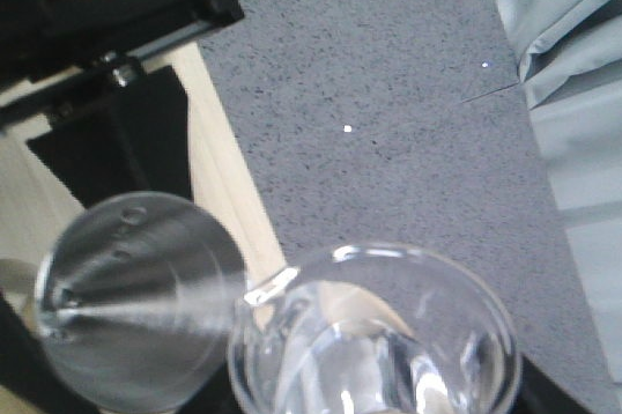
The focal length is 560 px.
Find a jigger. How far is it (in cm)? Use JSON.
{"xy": [132, 301], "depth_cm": 13.5}
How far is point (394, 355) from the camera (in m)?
0.11
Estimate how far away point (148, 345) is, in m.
0.14
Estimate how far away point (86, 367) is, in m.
0.12
